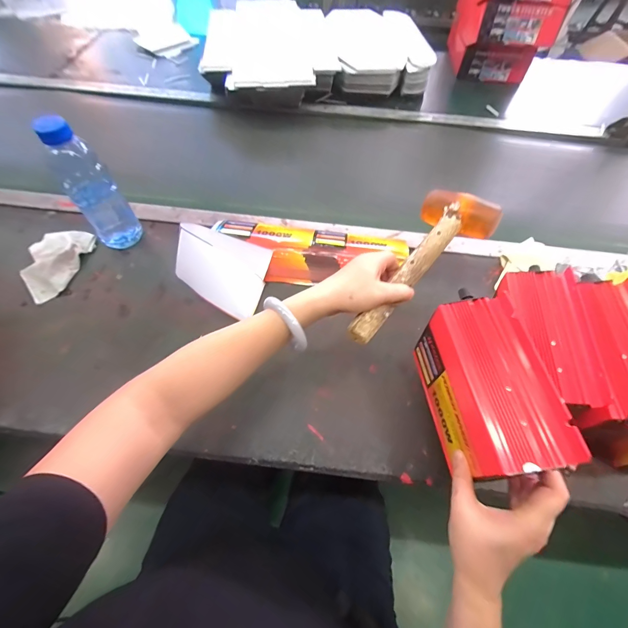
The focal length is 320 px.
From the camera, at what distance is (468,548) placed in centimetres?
29.9

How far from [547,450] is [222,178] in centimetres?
134.9

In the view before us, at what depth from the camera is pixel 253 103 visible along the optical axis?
0.784 metres

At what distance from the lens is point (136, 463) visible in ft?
0.922

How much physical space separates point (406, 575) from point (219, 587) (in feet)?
2.869

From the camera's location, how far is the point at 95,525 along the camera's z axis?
222 mm

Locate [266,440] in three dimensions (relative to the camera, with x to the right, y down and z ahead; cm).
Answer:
(-6.8, 18.0, 45.3)

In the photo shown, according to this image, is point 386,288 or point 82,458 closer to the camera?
point 82,458

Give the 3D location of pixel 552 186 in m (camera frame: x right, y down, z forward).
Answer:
(0.686, -0.368, 0.915)

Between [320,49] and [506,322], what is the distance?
884mm

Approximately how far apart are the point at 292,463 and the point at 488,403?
25.0 centimetres

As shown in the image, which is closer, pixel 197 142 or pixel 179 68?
pixel 179 68

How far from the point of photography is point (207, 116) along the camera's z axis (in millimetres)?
1115

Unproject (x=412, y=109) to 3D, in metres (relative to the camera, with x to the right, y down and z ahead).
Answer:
(0.270, -0.562, 0.873)

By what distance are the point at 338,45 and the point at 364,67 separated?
0.123 m

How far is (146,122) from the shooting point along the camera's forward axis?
3.407 feet

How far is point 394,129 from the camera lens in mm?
892

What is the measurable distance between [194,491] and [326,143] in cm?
88.3

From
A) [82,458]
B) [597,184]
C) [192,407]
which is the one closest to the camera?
[82,458]

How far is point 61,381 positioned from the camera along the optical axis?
457mm

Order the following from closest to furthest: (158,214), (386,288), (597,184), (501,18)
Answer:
(386,288)
(158,214)
(501,18)
(597,184)

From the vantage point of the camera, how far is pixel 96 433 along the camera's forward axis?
272 mm
